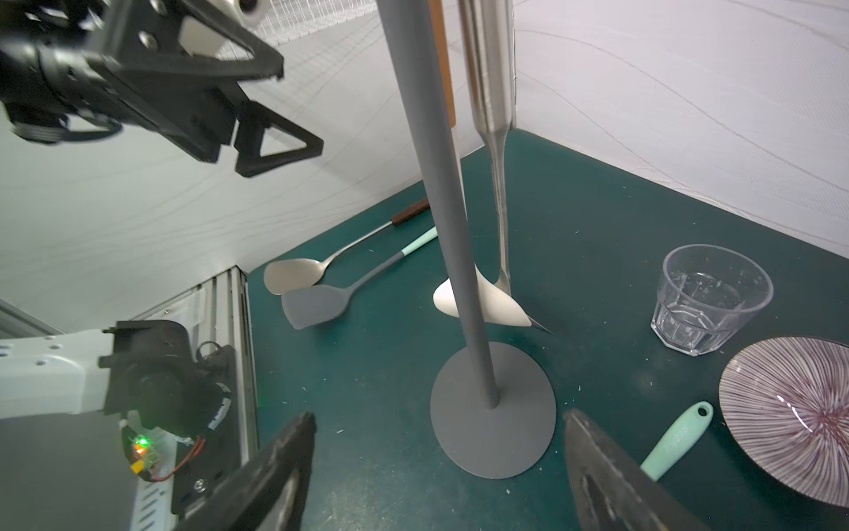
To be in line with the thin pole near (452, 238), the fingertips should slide 0.009 m right.
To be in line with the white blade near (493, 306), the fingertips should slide 0.047 m right.
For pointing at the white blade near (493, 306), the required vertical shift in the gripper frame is down.
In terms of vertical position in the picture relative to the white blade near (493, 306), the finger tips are further down.
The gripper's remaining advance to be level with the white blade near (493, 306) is 0.145 m.
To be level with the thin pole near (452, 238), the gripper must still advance 0.102 m.
